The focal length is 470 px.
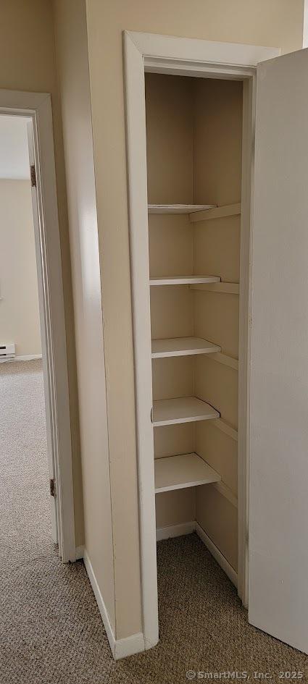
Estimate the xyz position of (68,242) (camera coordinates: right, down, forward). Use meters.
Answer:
(-0.38, -0.44, 2.10)

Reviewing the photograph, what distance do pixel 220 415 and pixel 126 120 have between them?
128cm

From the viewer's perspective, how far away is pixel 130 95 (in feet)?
4.83

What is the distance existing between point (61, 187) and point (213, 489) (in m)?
1.57

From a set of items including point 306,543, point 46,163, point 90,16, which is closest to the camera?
point 90,16

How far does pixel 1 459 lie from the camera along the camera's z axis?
3574mm

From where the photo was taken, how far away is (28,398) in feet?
16.6

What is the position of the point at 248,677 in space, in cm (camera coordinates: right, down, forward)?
(33, 117, 165)

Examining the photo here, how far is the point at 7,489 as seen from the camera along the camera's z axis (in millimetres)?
3107

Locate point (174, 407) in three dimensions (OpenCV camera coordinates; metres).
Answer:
(0.09, 0.31, 2.22)

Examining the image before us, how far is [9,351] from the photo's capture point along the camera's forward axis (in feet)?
22.0

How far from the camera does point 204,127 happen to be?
2.12 m

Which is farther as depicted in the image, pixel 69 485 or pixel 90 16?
pixel 69 485

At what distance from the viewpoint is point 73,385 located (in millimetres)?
2213

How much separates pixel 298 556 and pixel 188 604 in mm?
596

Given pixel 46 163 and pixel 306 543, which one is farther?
pixel 46 163

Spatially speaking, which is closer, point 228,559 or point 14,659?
point 14,659

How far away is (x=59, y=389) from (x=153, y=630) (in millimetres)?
1052

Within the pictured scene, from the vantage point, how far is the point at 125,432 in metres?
1.65

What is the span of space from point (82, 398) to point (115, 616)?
2.81ft

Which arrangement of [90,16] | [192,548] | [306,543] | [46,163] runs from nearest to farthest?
[90,16] → [306,543] → [46,163] → [192,548]

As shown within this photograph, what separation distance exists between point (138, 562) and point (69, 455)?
2.22ft

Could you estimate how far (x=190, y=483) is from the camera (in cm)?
211
